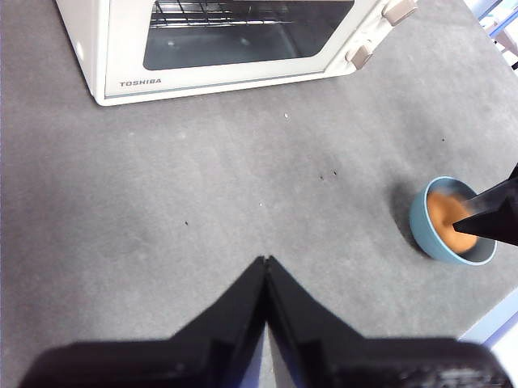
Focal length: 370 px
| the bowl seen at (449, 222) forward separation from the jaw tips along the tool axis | 31.8 centimeters |
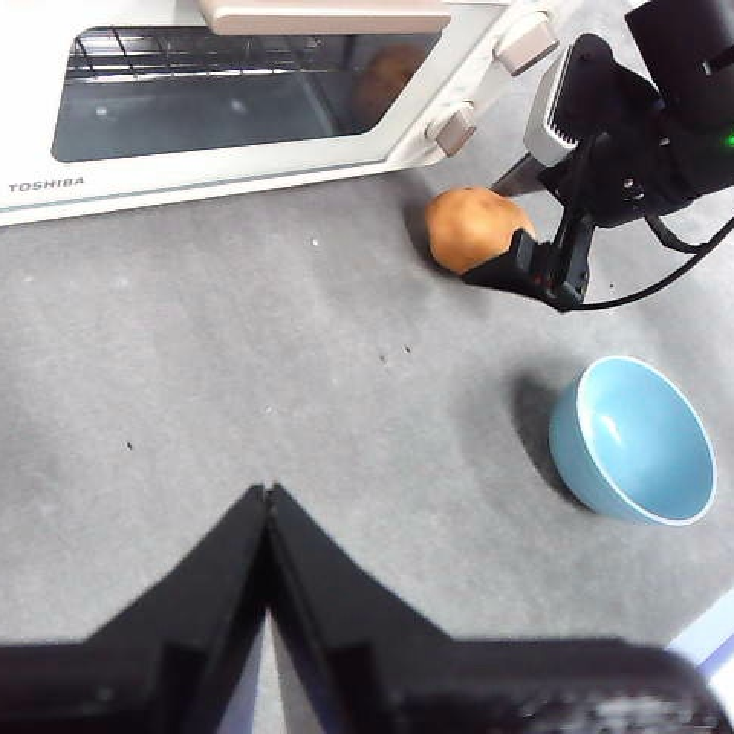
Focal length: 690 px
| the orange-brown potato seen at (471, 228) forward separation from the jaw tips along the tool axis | 40.0 centimeters |
